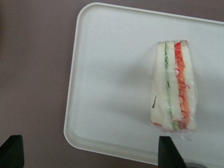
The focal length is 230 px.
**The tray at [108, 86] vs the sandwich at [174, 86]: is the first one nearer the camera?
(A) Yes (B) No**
B

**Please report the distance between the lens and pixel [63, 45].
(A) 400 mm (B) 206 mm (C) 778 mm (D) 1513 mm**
A

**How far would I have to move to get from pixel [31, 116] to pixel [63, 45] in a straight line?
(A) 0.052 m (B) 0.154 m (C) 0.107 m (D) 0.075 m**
B

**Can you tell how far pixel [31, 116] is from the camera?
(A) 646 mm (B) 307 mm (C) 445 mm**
C

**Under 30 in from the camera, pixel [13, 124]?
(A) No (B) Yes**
B

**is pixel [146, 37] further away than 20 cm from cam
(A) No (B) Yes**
B

